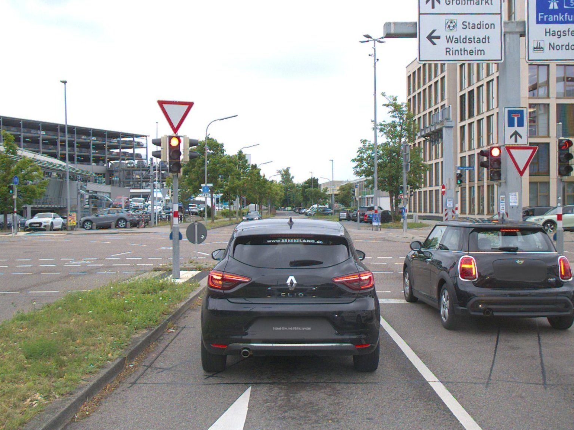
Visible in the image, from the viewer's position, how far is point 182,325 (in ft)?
26.8

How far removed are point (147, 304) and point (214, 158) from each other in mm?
47426

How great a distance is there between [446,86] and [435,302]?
237ft

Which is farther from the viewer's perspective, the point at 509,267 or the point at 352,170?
the point at 352,170

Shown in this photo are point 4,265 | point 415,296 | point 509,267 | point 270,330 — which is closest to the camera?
point 270,330

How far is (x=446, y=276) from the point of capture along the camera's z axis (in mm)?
7799

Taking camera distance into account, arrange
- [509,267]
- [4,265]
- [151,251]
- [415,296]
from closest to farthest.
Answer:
[509,267]
[415,296]
[4,265]
[151,251]

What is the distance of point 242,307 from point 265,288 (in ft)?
0.82

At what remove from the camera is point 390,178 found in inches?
2265

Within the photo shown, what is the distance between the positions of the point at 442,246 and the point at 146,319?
415 centimetres

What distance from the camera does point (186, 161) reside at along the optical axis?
5578cm

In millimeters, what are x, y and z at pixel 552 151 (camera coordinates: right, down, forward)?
(25148, -5734, 56275)

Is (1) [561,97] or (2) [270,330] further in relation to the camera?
(1) [561,97]

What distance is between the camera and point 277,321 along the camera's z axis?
532cm

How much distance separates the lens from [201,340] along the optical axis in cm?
727

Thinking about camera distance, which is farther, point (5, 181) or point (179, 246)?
point (5, 181)

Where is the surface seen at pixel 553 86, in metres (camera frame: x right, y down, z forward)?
(25.16, -11.63, 56.23)

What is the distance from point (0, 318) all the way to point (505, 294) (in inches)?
274

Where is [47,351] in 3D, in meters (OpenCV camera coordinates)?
(-2.27, 1.24, 5.74)

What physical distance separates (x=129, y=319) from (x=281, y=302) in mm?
3039

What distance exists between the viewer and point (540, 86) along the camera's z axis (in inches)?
2234

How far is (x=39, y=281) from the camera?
46.0ft

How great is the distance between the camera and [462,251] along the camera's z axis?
25.8 ft
